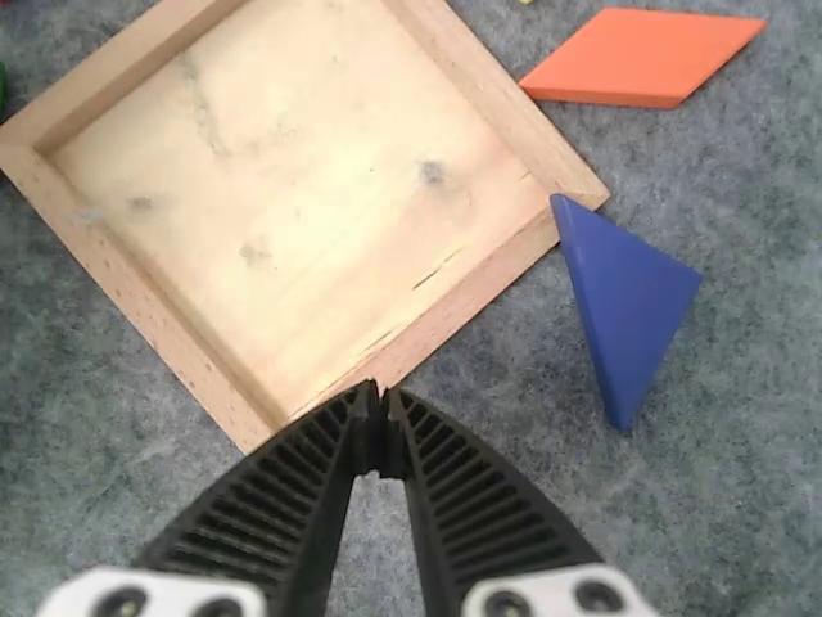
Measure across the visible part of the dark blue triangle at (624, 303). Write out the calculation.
Real span ~ 3.4 cm
Opposite edges: (580, 315), (701, 283)
Span in the image = sqrt((701 - 580)**2 + (315 - 283)**2) = 125 px
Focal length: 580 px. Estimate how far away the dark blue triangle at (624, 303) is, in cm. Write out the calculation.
Depth = focal length * real span / span in the image = 580 * 3.4 / 125 = 15.8 cm
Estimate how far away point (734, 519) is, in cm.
16.8
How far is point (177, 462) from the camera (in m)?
0.166
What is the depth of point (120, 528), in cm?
16.4
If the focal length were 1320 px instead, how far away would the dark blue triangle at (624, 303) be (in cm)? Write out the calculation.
Depth = focal length * real span / span in the image = 1320 * 3.4 / 125 = 35.9 cm
